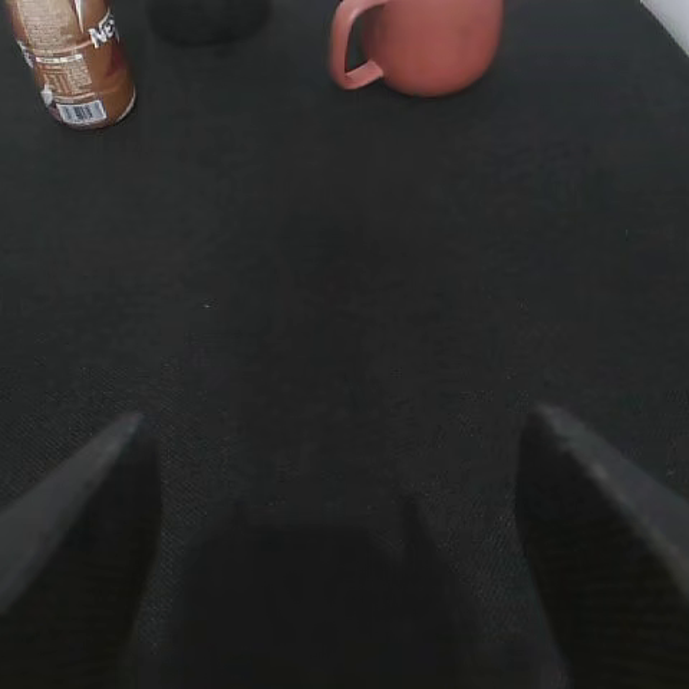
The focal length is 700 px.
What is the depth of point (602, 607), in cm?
8.9
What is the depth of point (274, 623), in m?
0.24
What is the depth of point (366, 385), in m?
0.29
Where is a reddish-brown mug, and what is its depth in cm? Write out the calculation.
Position in the image: (418, 39)
Opposite edges: (330, 48), (495, 48)
Span in pixels = 495 - 330 = 165 px
Real span: about 9.1 cm
Depth = focal length * real span / span in pixels = 700 * 9.1 / 165 = 38.6 cm
